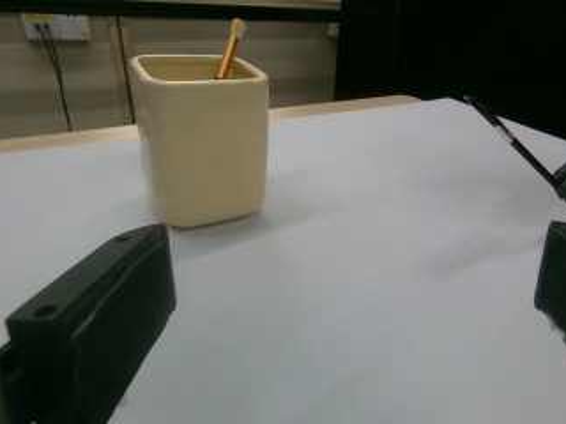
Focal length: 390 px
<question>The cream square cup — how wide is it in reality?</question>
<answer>My estimate is 8.3 centimeters.</answer>
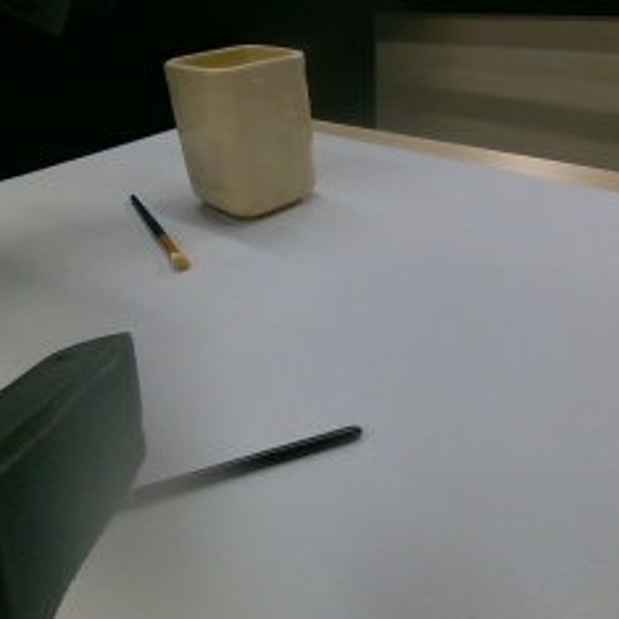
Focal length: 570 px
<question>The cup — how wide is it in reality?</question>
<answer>My estimate is 9.6 centimeters.</answer>
